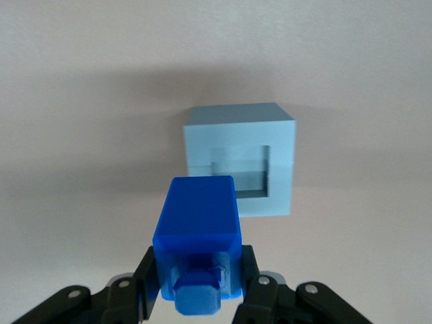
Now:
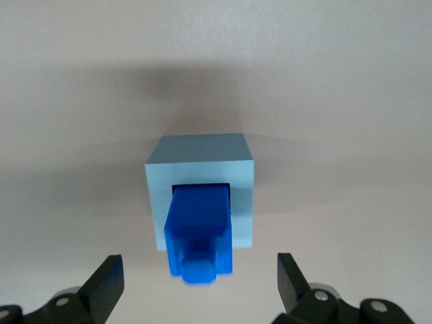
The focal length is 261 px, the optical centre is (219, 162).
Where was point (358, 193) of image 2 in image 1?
[393, 166]
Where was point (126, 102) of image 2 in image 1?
[157, 72]
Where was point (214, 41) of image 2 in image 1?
[248, 5]
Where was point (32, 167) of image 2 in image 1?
[63, 141]
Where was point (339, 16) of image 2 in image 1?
out of view
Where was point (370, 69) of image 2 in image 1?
[410, 32]
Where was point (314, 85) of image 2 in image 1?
[350, 51]
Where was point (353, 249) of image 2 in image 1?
[385, 226]
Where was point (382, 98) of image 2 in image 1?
[422, 63]
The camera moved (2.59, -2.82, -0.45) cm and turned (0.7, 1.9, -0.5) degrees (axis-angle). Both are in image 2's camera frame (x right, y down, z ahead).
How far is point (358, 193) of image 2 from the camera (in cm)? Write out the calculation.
In image 1: (393, 166)
Lens distortion: small
Corrected for the turn = (393, 166) rotated by (-0.7, -1.9, 0.5) degrees = (381, 171)
Shift in x = 381 - 358 = 23 px
Pixels from centre = 381 - 219 = 162 px
Depth = (focal length · move right - pixels from centre · move ahead) / shift = (261 · 2.59 - 162 · (-0.45)) / 23 = (675.99 - (-72.9)) / 23 = 748.89 / 23 = 32.6 cm
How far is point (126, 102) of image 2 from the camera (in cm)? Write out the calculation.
In image 1: (157, 72)
Lens distortion: small
Corrected for the turn = (157, 72) rotated by (-0.7, -1.9, 0.5) degrees = (149, 74)
Shift in y = 74 - 102 = -28 px
Pixels from centre = 74 - 162 = -88 px
Depth = (focal length · move down - pixels from centre · move ahead) / shift = (261 · (-2.82) - (-88) · (-0.45)) / (-28) = (-736.02 - 39.6) / (-28) = -775.62 / (-28) = 27.7 cm
